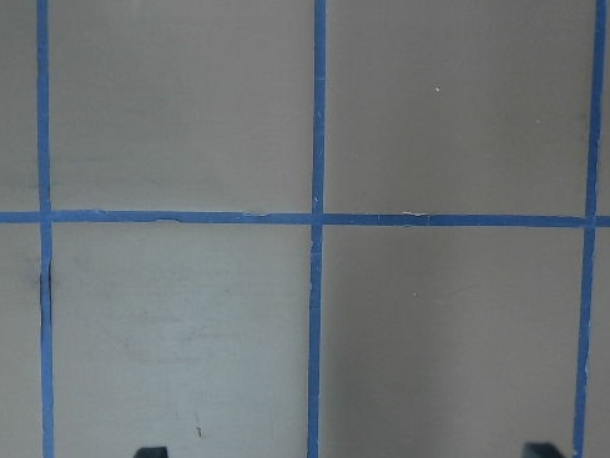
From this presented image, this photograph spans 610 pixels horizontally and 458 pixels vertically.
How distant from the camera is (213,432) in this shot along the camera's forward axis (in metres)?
0.516

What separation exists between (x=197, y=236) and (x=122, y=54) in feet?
0.559

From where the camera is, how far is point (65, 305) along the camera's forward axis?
51.1 cm

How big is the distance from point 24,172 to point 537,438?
1.690ft

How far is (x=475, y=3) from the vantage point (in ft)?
1.652

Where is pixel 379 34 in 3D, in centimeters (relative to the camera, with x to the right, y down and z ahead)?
(6.4, -16.8, 50.4)

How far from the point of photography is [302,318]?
0.513m

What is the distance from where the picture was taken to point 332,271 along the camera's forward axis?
1.677 feet

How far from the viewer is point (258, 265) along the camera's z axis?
1.676ft

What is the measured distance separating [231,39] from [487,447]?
42.7cm

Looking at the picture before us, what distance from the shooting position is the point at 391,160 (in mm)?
508

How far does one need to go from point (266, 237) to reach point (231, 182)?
2.25 inches

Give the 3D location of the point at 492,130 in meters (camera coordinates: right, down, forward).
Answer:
(0.163, -0.086, 0.507)

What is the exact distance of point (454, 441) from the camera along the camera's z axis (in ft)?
1.692

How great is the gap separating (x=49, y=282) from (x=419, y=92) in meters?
0.367

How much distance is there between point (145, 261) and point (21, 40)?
0.719 ft

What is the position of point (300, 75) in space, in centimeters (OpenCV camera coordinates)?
(-0.4, -13.3, 50.5)

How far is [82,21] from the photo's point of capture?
50.3 centimetres
